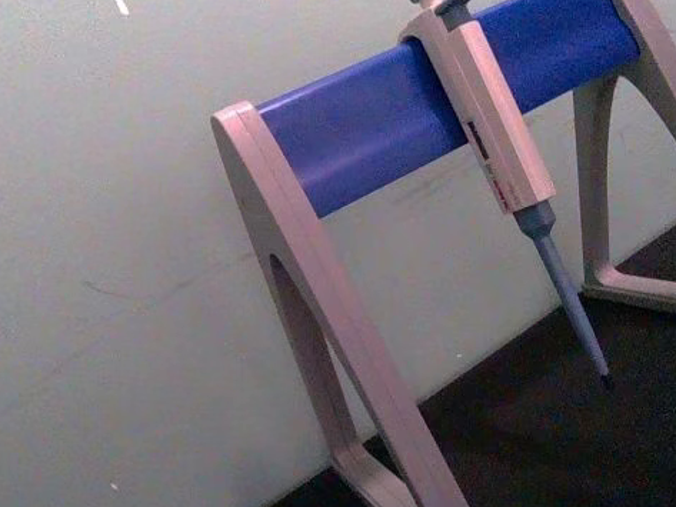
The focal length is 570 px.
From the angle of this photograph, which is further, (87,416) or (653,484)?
(87,416)

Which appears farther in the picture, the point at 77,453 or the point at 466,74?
the point at 77,453

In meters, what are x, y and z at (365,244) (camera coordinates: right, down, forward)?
(0.021, -0.007, 0.459)

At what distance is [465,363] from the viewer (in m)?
0.511

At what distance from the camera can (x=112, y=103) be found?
37.0 centimetres

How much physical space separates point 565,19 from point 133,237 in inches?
12.16

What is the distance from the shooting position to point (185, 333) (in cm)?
41.4

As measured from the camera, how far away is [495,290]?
1.682 feet

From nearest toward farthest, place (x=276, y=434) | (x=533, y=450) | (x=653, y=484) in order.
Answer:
(x=653, y=484), (x=533, y=450), (x=276, y=434)

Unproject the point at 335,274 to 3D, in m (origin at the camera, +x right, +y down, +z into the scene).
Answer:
(-0.002, 0.011, 0.286)

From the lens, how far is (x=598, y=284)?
19.41 inches

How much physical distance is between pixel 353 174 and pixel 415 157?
0.036 m

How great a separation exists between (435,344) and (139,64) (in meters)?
0.327

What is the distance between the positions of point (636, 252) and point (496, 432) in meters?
0.261

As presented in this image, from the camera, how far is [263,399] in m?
0.447

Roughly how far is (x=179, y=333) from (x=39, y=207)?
0.432 ft

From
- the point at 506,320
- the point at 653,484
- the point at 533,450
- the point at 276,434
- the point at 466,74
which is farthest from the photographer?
the point at 506,320

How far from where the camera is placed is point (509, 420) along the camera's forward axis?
423mm

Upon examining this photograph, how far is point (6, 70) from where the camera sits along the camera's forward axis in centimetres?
34.1

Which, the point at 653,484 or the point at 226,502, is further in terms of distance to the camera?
the point at 226,502

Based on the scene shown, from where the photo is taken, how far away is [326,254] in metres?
0.283

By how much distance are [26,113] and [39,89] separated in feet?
0.059

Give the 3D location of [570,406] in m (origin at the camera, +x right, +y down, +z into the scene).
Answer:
(0.162, 0.107, 0.407)
